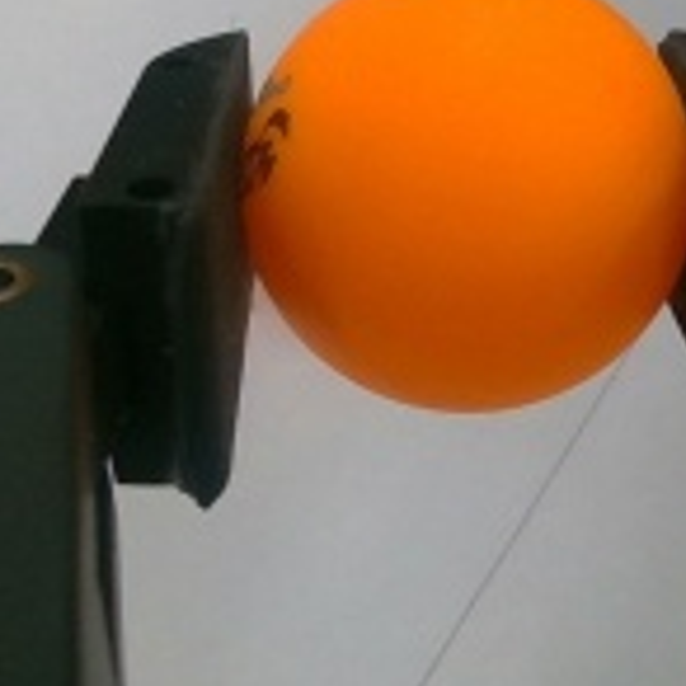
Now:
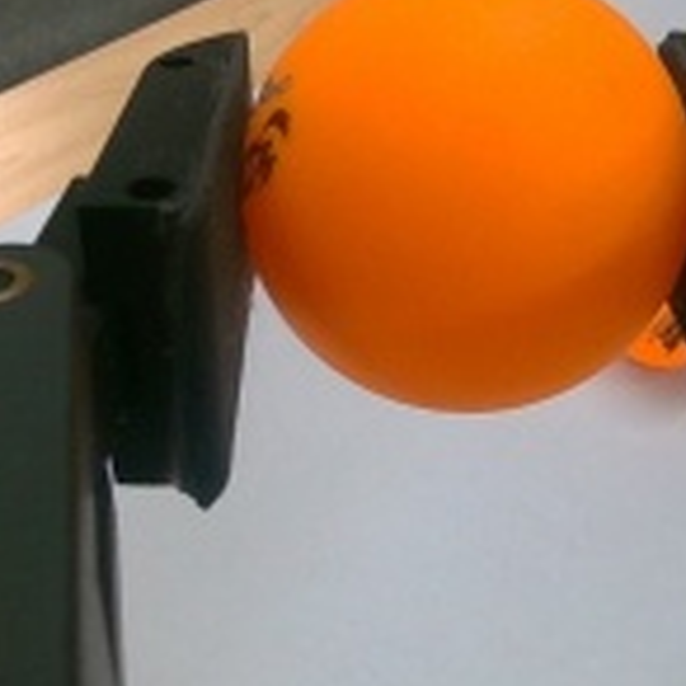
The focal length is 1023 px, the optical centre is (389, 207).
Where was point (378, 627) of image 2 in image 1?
out of view
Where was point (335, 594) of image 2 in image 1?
out of view
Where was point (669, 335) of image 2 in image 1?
hidden
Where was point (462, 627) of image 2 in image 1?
hidden
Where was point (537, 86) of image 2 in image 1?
moved
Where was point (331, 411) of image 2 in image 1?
out of view
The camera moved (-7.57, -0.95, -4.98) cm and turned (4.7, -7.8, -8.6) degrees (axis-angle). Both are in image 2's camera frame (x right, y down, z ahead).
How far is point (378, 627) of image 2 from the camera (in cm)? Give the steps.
Match in image 1: out of view, so can't triangulate
Estimated depth ≈ 28.3 cm
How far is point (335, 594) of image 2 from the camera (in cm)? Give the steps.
Match in image 1: out of view, so can't triangulate
Estimated depth ≈ 28.9 cm
